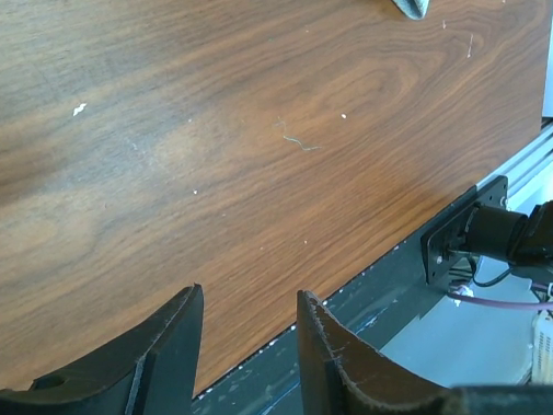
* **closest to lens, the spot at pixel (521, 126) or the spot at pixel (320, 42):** spot at pixel (320, 42)
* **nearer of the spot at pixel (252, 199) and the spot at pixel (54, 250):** spot at pixel (54, 250)
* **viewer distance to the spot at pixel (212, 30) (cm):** 26.9
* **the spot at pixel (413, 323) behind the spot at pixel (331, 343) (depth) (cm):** 43.0
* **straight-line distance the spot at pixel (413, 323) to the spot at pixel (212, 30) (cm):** 41.6
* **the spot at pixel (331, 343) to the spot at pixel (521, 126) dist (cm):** 64.2
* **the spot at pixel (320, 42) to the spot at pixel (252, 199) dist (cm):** 13.1
